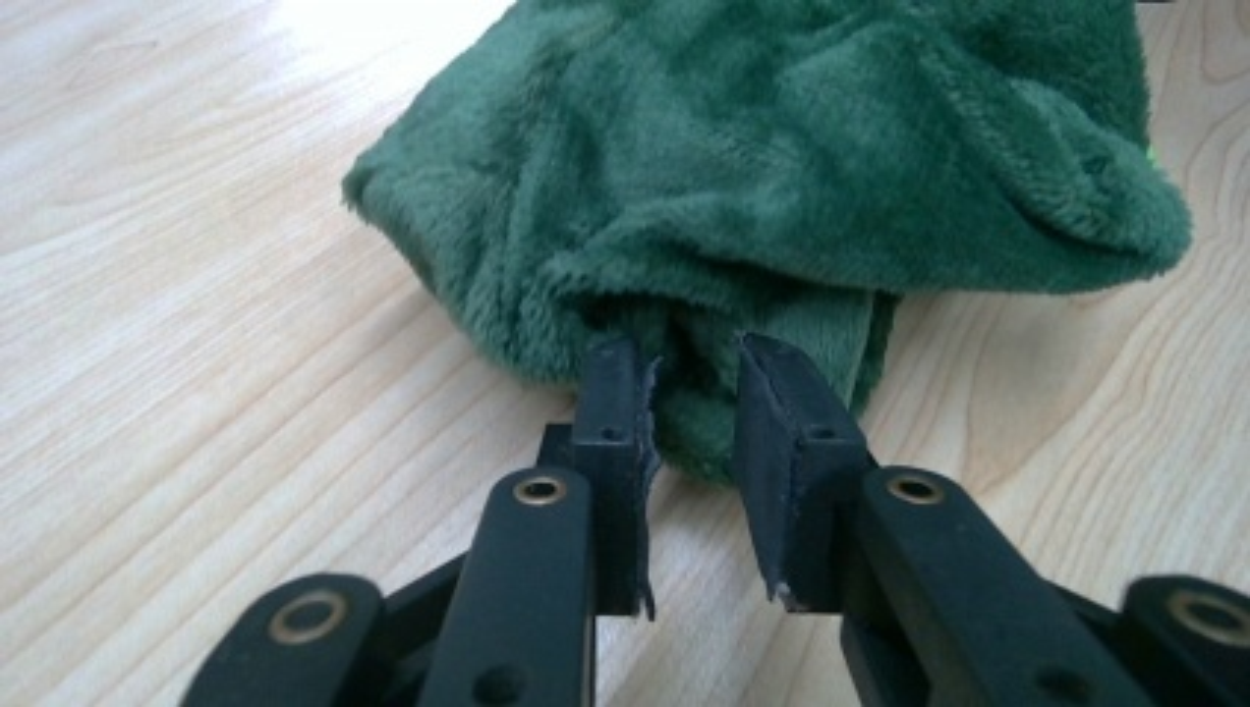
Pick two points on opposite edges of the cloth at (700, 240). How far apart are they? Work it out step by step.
Real size: about 13.4 cm
Edge pixels: (393, 240), (1186, 240)
Size in pixels = 1186 - 393 = 793 px
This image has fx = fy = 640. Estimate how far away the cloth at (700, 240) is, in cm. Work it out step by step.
Distance = focal length * real size / size in pixels = 640 * 13.4 / 793 = 10.8 cm
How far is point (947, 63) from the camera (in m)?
0.107
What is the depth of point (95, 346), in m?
0.157
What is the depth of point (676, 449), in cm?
10.3
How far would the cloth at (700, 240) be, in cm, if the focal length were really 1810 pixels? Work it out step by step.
Distance = focal length * real size / size in pixels = 1810 * 13.4 / 793 = 30.6 cm
